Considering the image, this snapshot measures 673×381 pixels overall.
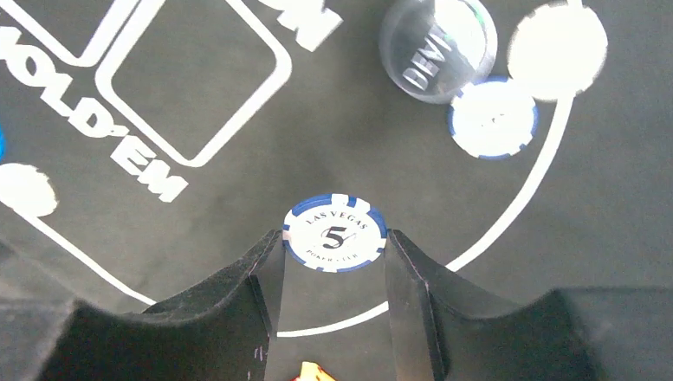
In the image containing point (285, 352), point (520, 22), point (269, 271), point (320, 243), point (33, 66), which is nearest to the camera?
point (269, 271)

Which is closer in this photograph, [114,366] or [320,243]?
[114,366]

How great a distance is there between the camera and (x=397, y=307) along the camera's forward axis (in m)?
0.116

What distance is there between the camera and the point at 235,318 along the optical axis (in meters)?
0.076

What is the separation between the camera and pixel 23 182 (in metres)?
0.250

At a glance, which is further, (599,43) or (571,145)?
(571,145)

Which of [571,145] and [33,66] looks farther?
[33,66]

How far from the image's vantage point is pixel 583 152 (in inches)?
7.40

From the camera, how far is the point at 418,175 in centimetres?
20.7

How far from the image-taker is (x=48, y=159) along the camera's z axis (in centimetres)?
24.0

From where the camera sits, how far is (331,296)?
26.0cm

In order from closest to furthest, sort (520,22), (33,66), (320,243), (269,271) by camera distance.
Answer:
1. (269,271)
2. (320,243)
3. (520,22)
4. (33,66)

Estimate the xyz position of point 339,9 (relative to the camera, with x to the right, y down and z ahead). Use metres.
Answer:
(0.002, -0.084, 0.174)

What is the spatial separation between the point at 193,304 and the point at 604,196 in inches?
8.32

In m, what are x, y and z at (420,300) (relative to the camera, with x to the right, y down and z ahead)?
(0.019, 0.024, 0.083)

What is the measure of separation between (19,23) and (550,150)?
288 mm

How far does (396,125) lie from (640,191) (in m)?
0.133

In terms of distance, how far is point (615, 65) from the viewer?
16.8 cm

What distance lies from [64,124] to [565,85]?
27.7 centimetres

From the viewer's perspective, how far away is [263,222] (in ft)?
0.783

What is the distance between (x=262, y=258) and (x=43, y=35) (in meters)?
0.195

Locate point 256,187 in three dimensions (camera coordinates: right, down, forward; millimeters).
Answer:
(-48, -2, 227)

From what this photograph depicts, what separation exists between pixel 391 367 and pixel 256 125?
0.204 m
